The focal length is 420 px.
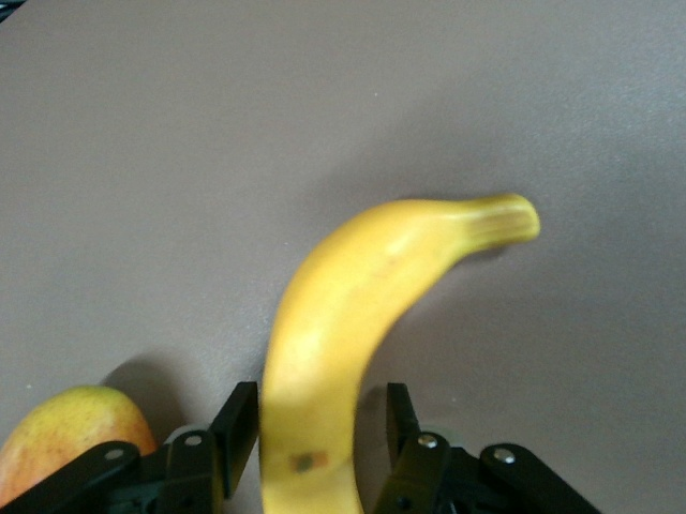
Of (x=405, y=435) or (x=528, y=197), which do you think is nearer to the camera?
(x=405, y=435)

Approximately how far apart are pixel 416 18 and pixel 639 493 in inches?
7.73

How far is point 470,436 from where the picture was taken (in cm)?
15.8

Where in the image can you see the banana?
(364, 300)

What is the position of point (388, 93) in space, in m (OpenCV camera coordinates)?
(0.017, -0.067, 0.165)

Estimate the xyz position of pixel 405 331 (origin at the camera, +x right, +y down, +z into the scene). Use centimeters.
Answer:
(2.3, 2.7, 16.2)

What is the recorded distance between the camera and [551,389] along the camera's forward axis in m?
0.153

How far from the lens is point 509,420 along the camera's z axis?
15.6cm

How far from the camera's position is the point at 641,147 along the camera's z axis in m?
0.150

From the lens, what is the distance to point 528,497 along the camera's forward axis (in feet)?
0.302

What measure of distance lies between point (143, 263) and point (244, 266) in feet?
0.155

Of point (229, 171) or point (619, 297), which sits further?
point (229, 171)

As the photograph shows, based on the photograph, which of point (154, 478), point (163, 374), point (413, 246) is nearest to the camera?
point (154, 478)

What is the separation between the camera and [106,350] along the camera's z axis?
7.17 inches

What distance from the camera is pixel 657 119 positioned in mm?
149

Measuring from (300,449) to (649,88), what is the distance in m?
0.176

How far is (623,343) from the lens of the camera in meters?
0.150

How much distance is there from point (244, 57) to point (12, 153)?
0.394 ft
